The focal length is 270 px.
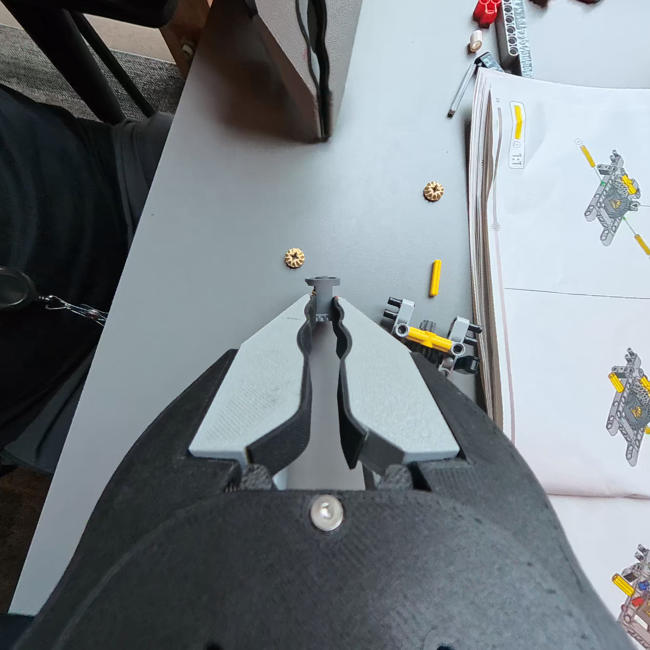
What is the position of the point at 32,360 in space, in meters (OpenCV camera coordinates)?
(-0.241, 0.029, 0.225)

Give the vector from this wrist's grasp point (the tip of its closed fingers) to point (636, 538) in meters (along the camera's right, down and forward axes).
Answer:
(0.183, 0.139, 0.007)

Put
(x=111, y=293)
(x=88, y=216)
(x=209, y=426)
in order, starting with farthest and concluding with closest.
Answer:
(x=111, y=293)
(x=88, y=216)
(x=209, y=426)

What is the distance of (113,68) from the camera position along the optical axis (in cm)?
62.9

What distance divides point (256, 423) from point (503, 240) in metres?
0.185

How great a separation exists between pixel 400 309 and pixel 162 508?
0.470 ft

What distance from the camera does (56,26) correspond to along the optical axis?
28.0 centimetres

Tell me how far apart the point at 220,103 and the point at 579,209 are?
254 millimetres

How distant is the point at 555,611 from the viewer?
0.129 ft

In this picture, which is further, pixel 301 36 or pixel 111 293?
pixel 111 293

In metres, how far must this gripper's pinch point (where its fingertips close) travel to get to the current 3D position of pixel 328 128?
0.120

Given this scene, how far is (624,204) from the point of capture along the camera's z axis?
18.2 cm

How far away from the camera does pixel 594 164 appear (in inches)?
7.23

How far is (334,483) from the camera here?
167mm

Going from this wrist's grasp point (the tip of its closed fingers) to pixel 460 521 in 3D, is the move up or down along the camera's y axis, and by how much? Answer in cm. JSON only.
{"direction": "down", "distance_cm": 4.9}

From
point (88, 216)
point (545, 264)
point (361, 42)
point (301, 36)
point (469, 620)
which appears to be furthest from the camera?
point (88, 216)

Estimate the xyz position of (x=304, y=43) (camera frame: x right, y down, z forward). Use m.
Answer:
(-0.011, -0.155, 0.150)

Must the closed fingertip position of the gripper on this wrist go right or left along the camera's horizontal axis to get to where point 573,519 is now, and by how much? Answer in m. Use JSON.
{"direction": "right", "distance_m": 0.148}

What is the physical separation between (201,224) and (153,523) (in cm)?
17.6

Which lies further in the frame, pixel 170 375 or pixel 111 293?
pixel 111 293

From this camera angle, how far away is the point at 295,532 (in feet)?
0.155

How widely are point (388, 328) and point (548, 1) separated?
0.269 metres

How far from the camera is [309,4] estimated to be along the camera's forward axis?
16.9 centimetres

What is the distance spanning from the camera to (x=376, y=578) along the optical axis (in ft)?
0.138

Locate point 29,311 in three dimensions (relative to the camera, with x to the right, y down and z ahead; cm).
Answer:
(-22.4, -1.0, 20.7)

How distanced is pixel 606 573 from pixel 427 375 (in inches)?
7.77

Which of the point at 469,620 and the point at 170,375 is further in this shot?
the point at 170,375
